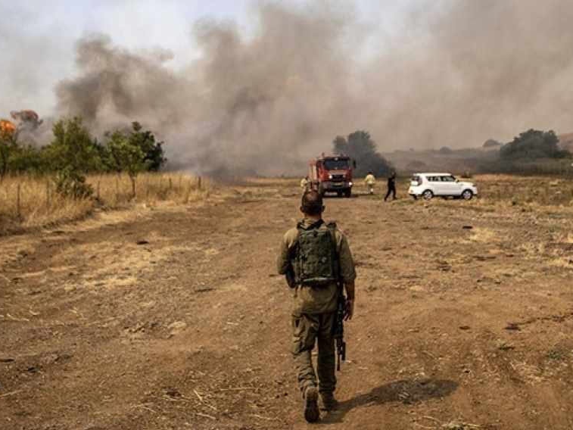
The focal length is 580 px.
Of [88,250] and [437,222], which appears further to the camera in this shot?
[437,222]

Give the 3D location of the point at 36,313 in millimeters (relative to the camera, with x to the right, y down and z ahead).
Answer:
(-3776, 1492, 8603)

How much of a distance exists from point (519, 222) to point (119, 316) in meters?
15.6

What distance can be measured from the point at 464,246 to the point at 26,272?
10.0m

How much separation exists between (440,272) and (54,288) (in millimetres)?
7086

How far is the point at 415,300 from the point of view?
870 centimetres

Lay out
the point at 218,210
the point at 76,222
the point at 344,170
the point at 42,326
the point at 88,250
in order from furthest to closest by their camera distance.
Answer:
the point at 344,170 > the point at 218,210 > the point at 76,222 > the point at 88,250 > the point at 42,326

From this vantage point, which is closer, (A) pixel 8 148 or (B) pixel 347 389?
(B) pixel 347 389

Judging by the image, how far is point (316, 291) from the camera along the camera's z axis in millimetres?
5071

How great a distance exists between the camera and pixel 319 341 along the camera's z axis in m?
5.22

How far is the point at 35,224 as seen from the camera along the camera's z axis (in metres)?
17.2

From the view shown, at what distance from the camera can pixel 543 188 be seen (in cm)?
4995

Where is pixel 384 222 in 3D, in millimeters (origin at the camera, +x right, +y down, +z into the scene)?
(3478, 257, 20797)

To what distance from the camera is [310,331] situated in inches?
199

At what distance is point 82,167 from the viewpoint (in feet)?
126

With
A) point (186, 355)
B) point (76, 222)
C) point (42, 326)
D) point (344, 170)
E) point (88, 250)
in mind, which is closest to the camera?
point (186, 355)

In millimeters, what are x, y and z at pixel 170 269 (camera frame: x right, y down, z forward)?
(-2411, 1141, 11936)

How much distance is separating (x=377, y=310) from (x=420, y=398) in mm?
2989

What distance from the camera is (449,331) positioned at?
705 cm

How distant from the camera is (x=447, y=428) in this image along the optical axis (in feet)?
15.1

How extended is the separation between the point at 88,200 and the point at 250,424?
60.9ft

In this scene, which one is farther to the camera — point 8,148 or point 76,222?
point 8,148

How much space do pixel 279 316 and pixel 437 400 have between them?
3273 millimetres
